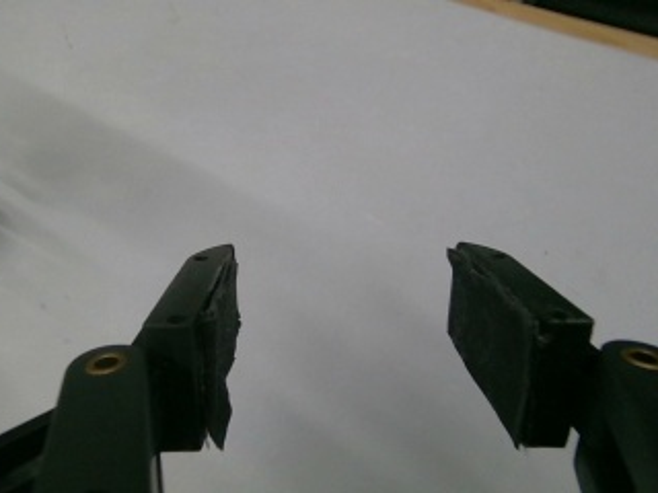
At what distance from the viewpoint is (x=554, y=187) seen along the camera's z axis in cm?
22.3

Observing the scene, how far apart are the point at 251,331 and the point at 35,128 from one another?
181 mm

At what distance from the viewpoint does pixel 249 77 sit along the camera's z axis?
0.269 metres

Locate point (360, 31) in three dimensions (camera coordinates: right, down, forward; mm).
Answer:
(21, -143, 297)

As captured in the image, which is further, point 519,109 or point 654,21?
point 654,21

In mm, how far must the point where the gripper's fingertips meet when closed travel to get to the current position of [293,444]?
76

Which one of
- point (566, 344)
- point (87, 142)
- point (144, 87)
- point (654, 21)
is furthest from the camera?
point (654, 21)

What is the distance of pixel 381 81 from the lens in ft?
0.877

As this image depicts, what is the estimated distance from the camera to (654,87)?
269 mm

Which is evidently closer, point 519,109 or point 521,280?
point 521,280

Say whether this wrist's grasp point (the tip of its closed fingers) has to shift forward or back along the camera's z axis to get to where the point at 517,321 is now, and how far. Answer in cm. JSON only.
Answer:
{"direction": "back", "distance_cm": 3.8}

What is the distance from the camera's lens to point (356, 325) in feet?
0.588

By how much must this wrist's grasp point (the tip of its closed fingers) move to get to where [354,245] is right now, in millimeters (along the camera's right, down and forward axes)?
(8, -7, 88)

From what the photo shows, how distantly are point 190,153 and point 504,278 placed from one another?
0.191 m

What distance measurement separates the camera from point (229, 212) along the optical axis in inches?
8.29

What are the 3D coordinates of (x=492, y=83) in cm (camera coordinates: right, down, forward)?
(9.6, -9.7, 26.8)

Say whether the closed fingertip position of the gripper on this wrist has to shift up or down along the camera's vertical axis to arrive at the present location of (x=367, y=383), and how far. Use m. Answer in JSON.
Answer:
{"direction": "down", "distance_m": 0.044}

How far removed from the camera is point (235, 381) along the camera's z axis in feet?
0.544

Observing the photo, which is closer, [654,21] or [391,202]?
[391,202]

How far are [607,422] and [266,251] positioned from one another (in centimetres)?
15.1

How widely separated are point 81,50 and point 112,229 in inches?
6.27

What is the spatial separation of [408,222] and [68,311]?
6.01 inches

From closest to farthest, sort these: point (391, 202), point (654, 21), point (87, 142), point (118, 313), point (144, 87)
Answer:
point (118, 313) < point (391, 202) < point (87, 142) < point (144, 87) < point (654, 21)

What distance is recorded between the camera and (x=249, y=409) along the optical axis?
0.160m

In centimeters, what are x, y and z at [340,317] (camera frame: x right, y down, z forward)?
(0.4, 2.9, 18.1)

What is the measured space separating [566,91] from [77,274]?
0.916ft

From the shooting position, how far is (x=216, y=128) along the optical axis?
0.243 meters
